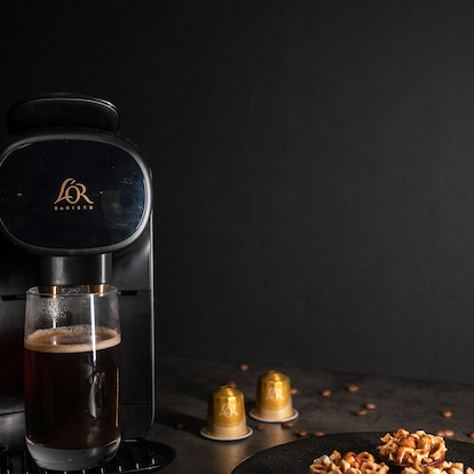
In real life, the glass cup at pixel [72, 378] is about twelve centimetres long.
The depth of the machine drip tray at pixel [113, 468] is seventy-one centimetres.
Measured across, the gold coffee capsule at pixel [226, 416] comes to three centimetres.
In reality, the glass cup at pixel [72, 378] is six centimetres wide.
Measured in 3D, the distance from the glass cup at pixel [72, 378] to the machine drip tray at pixel [113, 468] is eight centimetres.
From the viewpoint of this photo, the machine top lid at pixel [62, 112] is seventy centimetres away.
Of the glass cup at pixel [72, 378] and the gold coffee capsule at pixel [226, 416], the camera is farther from the gold coffee capsule.
